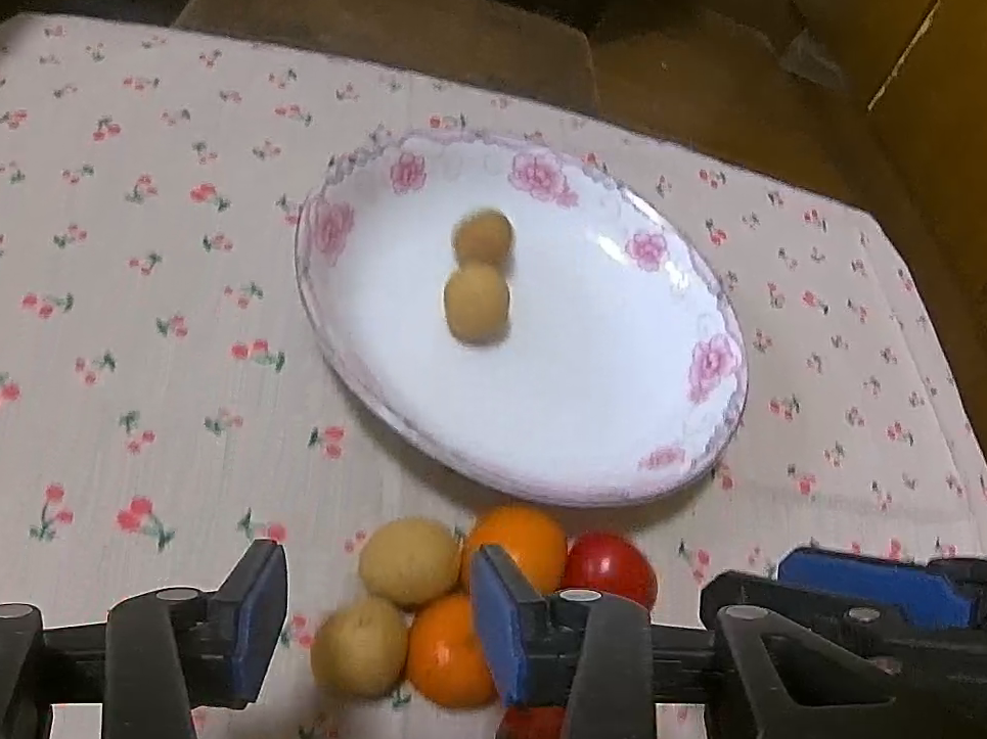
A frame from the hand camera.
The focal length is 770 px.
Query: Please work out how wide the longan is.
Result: For the longan, the width is 2.7 cm.
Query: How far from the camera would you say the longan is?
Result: The depth at the longan is 20.6 cm.
